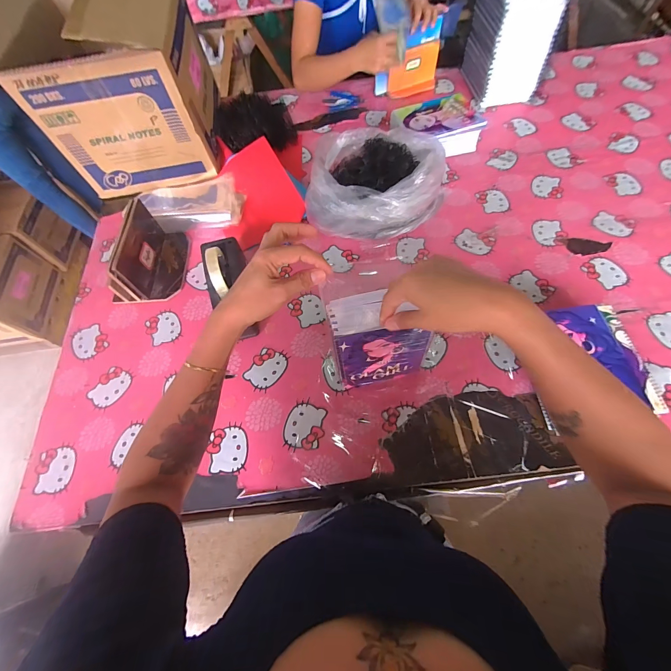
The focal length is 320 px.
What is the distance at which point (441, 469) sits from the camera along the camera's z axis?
54.2 cm

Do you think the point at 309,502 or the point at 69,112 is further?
the point at 69,112

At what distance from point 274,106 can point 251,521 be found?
61.09 inches

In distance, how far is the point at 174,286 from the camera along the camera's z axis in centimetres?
74.8

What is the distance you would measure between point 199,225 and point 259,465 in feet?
2.019

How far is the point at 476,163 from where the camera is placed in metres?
0.870

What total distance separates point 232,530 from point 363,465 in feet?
3.482

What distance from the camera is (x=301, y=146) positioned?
955 millimetres

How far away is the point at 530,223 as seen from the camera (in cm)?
76.1

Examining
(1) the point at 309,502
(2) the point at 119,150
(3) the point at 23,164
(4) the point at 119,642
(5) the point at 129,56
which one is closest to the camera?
(4) the point at 119,642

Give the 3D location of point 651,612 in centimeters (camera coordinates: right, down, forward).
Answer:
(18.9, 16.6, 19.2)

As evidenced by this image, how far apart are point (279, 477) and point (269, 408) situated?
0.406 ft

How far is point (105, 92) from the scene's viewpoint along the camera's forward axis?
2.276ft

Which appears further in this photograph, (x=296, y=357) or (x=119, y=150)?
(x=119, y=150)

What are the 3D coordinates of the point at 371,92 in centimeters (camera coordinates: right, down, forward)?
(11.9, -79.9, 105.1)

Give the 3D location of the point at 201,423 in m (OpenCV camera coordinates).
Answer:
(-0.158, 0.104, 0.376)

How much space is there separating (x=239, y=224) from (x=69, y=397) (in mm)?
534

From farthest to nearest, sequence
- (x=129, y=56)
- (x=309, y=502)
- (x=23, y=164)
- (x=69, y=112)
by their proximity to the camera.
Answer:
(x=23, y=164)
(x=69, y=112)
(x=129, y=56)
(x=309, y=502)

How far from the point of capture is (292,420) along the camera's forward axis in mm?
595

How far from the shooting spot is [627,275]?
67.9 centimetres

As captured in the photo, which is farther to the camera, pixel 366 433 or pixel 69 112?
pixel 69 112

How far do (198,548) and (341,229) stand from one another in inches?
52.18

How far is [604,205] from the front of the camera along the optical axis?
30.59 inches
